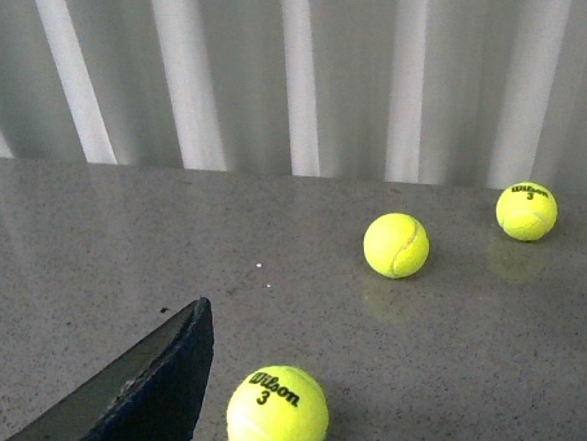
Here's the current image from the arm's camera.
Would the lens need a longer focus distance for the yellow ball near [276, 411] than for the marked ball near [526, 205]?
no
In a camera frame with z pointing forward, is the z-offset from the marked ball near [526, 205] to the yellow ball near [276, 411] positive or negative?
negative
Pulling a string tight with the marked ball near [526, 205] as the anchor and the yellow ball near [276, 411] as the far end, which way does it stretch in the image, right or left?
left
